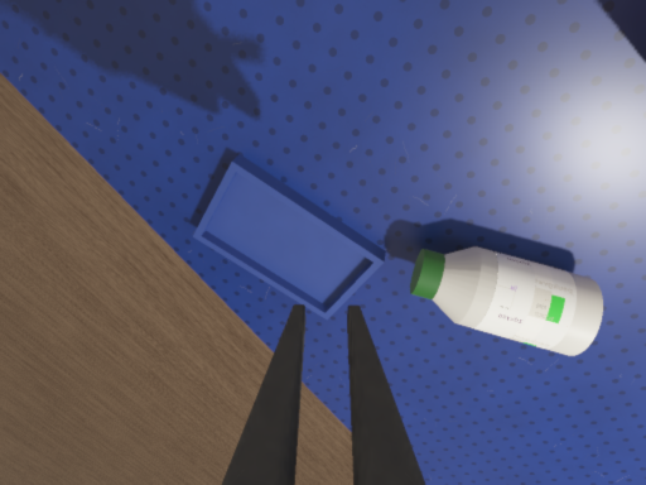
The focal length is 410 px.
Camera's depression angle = 54°
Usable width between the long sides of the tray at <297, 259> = 0.064 metres
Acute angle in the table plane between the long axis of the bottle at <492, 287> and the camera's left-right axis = 11°
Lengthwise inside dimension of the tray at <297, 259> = 0.110 metres
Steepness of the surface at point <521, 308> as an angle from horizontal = 25°
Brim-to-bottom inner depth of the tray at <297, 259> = 0.008 metres
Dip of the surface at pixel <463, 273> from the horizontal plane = 60°
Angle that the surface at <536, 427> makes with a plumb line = 90°
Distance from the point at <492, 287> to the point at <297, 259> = 0.135 metres
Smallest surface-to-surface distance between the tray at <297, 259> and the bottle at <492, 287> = 0.020 metres
